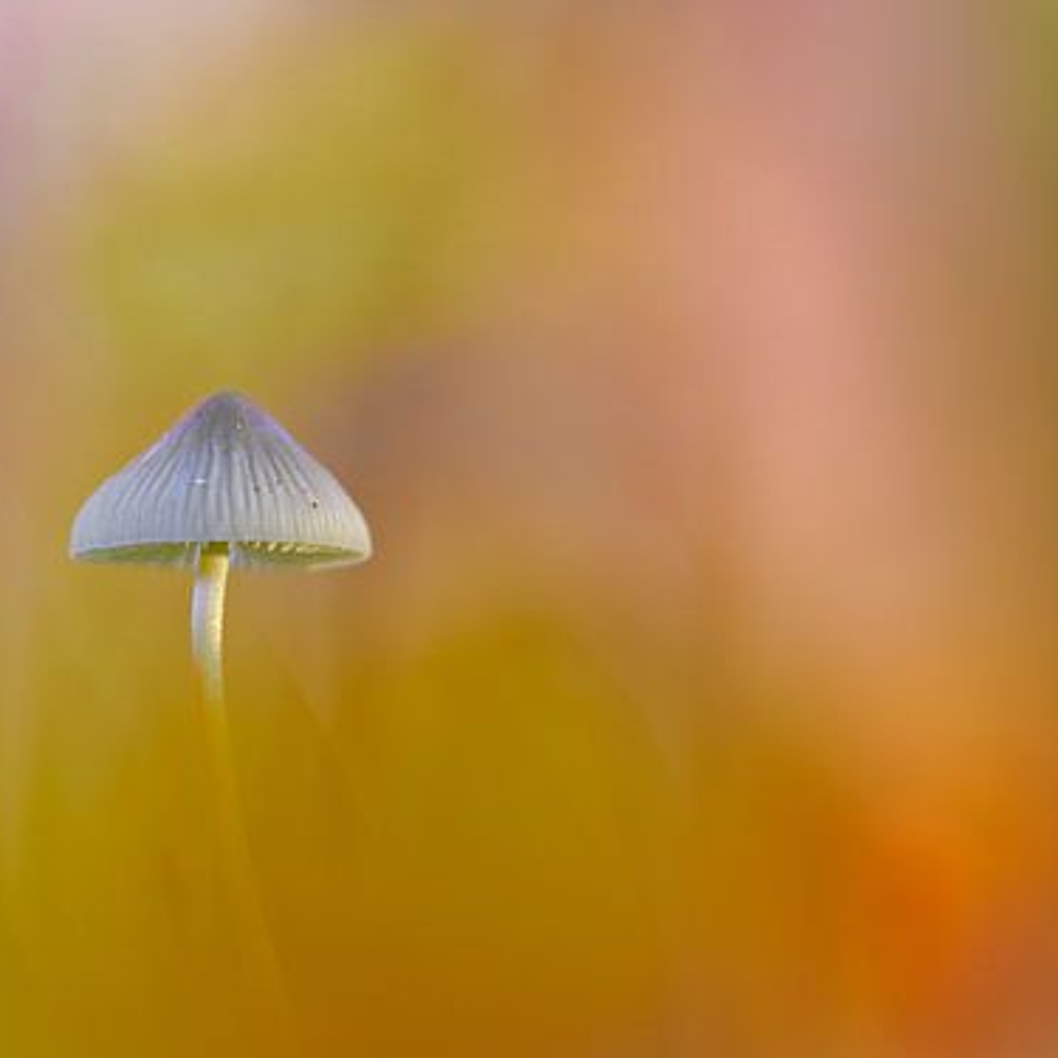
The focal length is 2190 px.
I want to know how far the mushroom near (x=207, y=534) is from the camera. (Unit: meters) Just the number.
0.103
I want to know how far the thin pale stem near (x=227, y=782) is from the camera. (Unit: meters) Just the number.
0.115
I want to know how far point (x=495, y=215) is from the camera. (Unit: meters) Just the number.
0.117
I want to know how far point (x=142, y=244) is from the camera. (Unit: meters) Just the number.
0.117
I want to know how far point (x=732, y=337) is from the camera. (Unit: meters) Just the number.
0.117
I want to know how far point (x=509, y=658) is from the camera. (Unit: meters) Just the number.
0.116
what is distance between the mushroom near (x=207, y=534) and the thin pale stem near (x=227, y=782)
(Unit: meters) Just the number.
0.018
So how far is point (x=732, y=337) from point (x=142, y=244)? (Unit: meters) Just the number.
0.032
